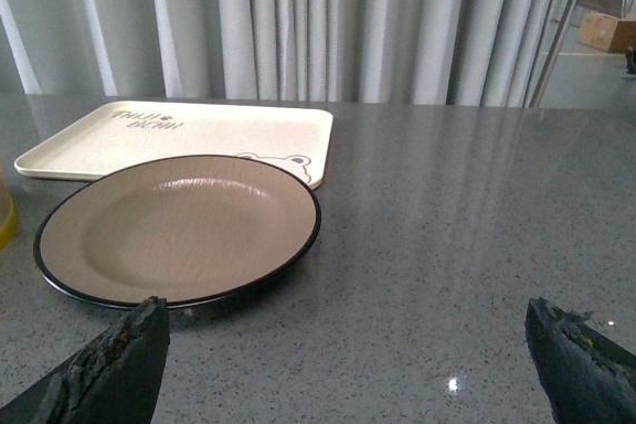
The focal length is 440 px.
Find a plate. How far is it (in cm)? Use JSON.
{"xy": [188, 231], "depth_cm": 39.5}
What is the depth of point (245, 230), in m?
0.39
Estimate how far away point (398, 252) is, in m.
0.40
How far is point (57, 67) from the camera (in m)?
0.82
